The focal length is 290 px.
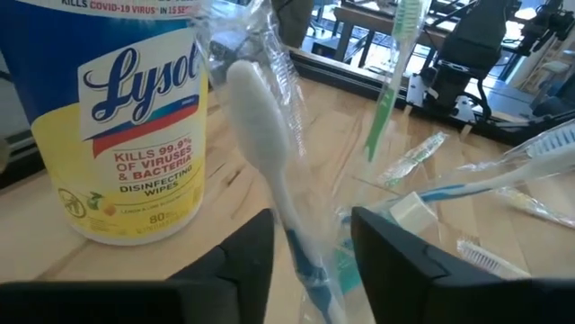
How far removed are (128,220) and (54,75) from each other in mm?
102

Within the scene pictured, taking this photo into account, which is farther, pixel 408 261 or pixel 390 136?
pixel 390 136

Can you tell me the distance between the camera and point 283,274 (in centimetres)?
22.5

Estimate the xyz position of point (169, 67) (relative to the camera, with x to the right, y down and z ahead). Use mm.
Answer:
(-64, -52, 155)

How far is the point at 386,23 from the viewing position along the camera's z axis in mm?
1585

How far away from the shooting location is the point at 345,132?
43.3 centimetres

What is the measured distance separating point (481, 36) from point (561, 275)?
0.353m

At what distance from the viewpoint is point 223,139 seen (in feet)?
1.172

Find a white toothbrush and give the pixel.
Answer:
[269, 135]

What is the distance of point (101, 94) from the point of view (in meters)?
0.145

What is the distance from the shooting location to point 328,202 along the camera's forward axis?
0.985 feet

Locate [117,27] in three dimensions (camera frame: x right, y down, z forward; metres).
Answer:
(-0.078, -0.062, 0.130)

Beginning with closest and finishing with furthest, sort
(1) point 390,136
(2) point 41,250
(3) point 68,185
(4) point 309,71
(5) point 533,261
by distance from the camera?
(3) point 68,185, (2) point 41,250, (5) point 533,261, (1) point 390,136, (4) point 309,71

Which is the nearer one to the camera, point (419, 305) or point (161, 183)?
point (419, 305)

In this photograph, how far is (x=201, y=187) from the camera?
244 mm

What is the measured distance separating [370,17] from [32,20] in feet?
5.800

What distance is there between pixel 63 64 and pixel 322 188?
24.4 centimetres

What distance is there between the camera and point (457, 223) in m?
0.313
